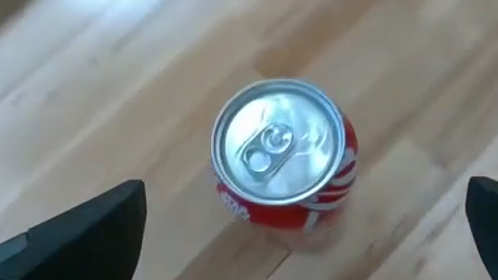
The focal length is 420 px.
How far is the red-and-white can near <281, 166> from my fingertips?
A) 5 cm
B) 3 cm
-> A
